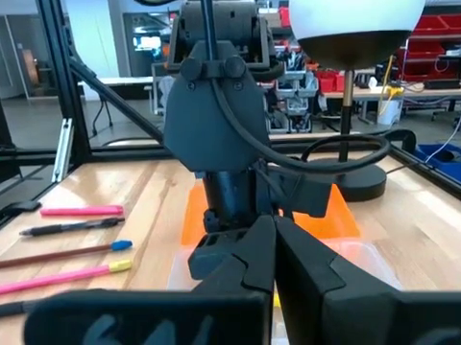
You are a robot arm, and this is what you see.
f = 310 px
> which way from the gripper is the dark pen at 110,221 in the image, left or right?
left
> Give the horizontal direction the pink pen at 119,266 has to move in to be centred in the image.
right
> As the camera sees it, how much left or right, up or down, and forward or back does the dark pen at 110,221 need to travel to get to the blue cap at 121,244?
39 mm to the right; 20 mm down; 61 mm back
